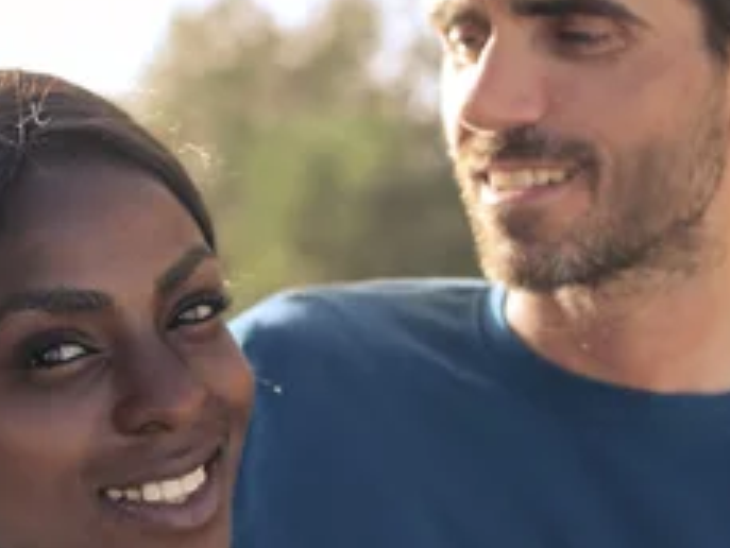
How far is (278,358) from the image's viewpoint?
2581 mm

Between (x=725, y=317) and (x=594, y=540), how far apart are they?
32cm

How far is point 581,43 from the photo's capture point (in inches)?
100

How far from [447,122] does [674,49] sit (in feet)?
0.85

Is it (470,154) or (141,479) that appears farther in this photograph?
(470,154)

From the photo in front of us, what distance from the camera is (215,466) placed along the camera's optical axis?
5.46ft

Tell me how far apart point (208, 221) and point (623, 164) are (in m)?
0.85

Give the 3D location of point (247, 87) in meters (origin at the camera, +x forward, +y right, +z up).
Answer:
(31.84, -1.60, 2.52)

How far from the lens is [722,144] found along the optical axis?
266cm

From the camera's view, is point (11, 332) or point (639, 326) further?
point (639, 326)

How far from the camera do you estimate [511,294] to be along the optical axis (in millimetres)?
2621

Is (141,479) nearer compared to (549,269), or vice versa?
(141,479)

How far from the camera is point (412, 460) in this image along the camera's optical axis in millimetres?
2485

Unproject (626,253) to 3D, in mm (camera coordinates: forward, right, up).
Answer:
(2540, 280, 22)

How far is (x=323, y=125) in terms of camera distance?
1045 inches

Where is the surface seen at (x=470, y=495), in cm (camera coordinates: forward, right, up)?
(246, 11, -23)

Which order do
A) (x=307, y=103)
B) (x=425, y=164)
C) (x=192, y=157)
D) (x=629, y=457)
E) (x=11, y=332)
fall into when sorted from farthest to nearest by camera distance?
(x=307, y=103) → (x=425, y=164) → (x=629, y=457) → (x=192, y=157) → (x=11, y=332)

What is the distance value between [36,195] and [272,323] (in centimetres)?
103

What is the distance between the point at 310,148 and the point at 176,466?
23.8 metres

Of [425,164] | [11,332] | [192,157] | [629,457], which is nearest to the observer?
[11,332]

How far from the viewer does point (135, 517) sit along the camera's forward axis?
161 centimetres

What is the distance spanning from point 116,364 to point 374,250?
72.2ft

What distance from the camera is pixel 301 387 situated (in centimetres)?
255
